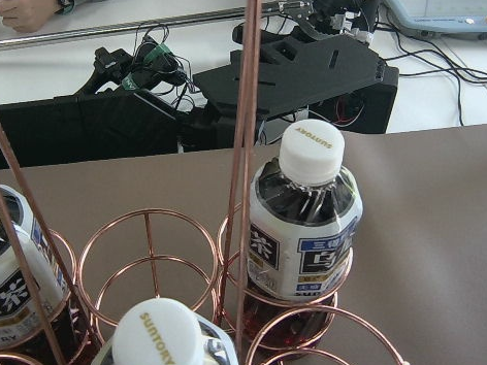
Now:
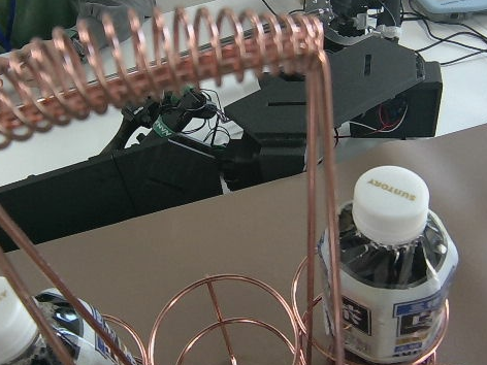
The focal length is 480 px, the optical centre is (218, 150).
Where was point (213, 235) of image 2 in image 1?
[160, 187]
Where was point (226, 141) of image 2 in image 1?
[190, 109]
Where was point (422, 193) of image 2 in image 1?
[338, 143]
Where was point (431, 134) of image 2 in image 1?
[379, 133]
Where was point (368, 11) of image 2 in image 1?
[346, 14]
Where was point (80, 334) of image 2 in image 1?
[19, 222]
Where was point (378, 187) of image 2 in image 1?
[303, 134]
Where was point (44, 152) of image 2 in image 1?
[11, 91]
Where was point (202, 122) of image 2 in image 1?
[170, 87]
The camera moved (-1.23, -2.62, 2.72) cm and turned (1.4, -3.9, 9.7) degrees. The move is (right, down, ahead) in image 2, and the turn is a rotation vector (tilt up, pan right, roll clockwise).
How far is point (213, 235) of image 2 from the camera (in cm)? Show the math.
Match in image 1: (160, 187)
Lens distortion: small
With the camera's turn undone = (160, 187) rotated by (-1.4, 3.9, -9.7) degrees = (201, 205)
Parallax in y = 205 - 235 = -30 px
Pixels from centre = 205 - 150 = 55 px
Depth = (focal length · move down - pixels from centre · move ahead) / parallax = (480 · (-2.62) - 55 · 2.72) / (-30) = (-1257.6 - 149.6) / (-30) = -1407.2 / (-30) = 46.9 cm
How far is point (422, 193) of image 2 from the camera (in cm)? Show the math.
Match in image 1: (338, 143)
Lens distortion: small
With the camera's turn undone = (338, 143) rotated by (-1.4, 3.9, -9.7) degrees = (371, 131)
Parallax in y = 131 - 193 = -62 px
Pixels from centre = 131 - 150 = -19 px
Depth = (focal length · move down - pixels from centre · move ahead) / parallax = (480 · (-2.62) - (-19) · 2.72) / (-62) = (-1257.6 - (-51.68)) / (-62) = -1205.92 / (-62) = 19.5 cm
